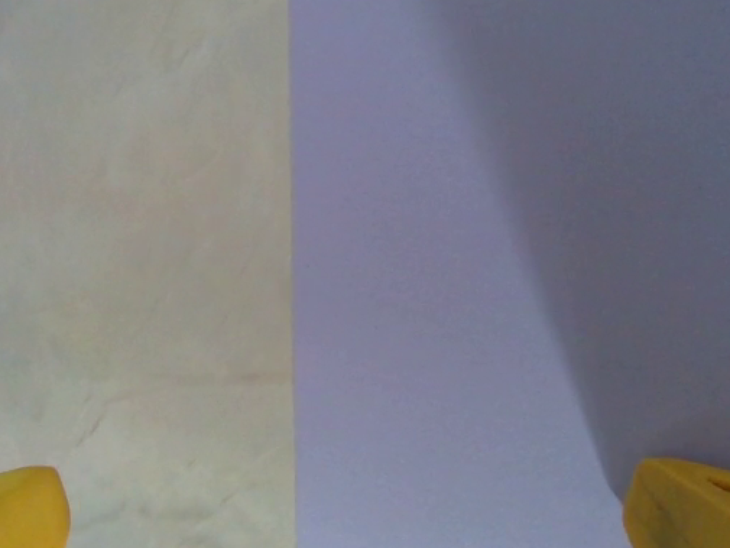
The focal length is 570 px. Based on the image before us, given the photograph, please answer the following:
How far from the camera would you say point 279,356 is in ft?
0.44

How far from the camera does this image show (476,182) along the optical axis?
10.2cm

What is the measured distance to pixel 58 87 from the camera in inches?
6.55

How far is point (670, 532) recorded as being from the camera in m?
0.09

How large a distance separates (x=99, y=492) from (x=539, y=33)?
0.615ft

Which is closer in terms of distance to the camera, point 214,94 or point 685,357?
point 685,357

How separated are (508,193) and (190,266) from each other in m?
0.09

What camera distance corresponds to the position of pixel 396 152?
110mm

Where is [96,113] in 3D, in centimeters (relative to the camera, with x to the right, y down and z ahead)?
(-7.7, -4.6, 15.8)

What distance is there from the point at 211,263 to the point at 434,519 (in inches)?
3.10

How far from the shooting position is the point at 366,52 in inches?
4.34

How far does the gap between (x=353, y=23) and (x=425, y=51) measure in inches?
0.68

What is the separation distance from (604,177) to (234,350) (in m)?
0.09

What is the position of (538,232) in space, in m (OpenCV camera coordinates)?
(0.029, -0.007, 0.098)

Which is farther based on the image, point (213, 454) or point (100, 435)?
point (100, 435)

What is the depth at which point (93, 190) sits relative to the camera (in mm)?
164

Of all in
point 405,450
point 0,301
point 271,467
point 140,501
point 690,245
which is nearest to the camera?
point 690,245

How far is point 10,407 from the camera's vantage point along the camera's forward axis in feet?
0.69

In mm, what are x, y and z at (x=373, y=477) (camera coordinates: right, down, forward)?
(2, 44, 123)

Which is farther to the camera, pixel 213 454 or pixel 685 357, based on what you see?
pixel 213 454

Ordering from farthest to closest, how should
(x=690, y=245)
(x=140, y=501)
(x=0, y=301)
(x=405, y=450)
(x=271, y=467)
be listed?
1. (x=0, y=301)
2. (x=140, y=501)
3. (x=271, y=467)
4. (x=405, y=450)
5. (x=690, y=245)

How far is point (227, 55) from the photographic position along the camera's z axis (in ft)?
0.42

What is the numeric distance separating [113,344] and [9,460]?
3.89 inches
